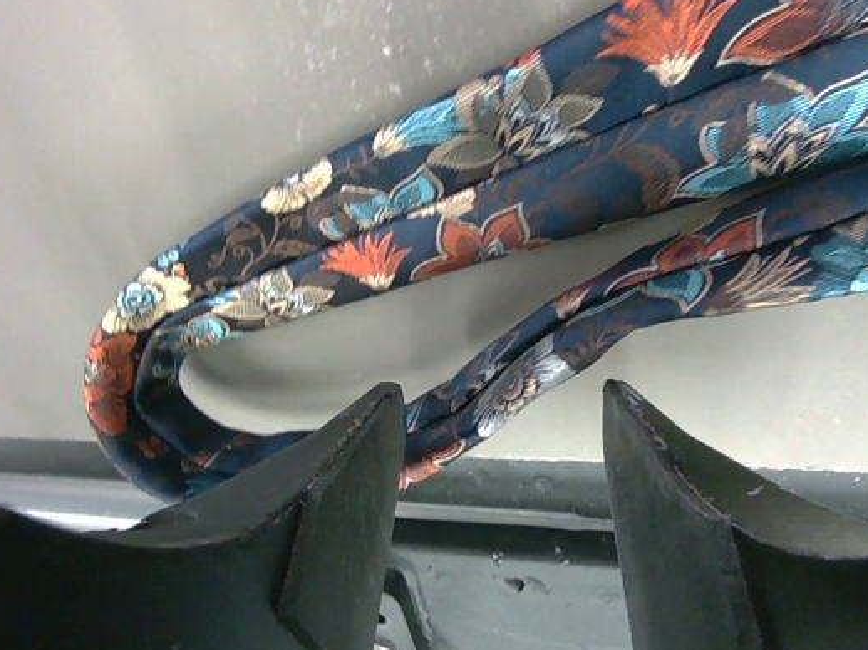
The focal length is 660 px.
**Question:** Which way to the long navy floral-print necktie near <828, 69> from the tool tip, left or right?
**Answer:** right

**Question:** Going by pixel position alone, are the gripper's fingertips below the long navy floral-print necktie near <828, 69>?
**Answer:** yes

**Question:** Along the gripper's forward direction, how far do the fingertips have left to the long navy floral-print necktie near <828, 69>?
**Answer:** 25 millimeters

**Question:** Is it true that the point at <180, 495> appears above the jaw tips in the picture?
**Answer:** no

